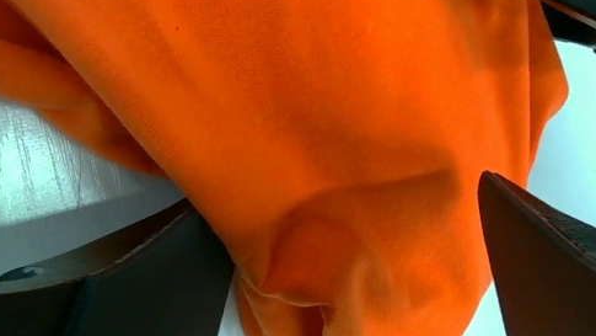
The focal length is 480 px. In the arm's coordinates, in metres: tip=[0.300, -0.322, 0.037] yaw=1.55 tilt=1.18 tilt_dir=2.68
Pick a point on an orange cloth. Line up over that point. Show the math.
Orange cloth: at (234, 9)
Spot straight below the gripper: (342, 187)
Gap right in the image ≈ -0.044 m
Gap up in the image ≈ 0.044 m
Image right, in the arm's axes = (cos(yaw), sin(yaw)) = (cos(1.55), sin(1.55)) = (0.021, 1.000)
Image up, in the arm's axes = (-sin(yaw), cos(yaw)) = (-1.000, 0.021)
Move = gap right × image right + gap up × image up = -0.044 × (0.021, 1.000) + 0.044 × (-1.000, 0.021) = (-0.045, -0.043) m
Goal = tip + move = (0.300, -0.322) + (-0.045, -0.043) = (0.255, -0.365) m
Length of the move = √((-0.045)² + (-0.043)²) = 0.062 m
Lined up to begin with (within 0.02 m)? 0.062 ≥ 0.02, so no
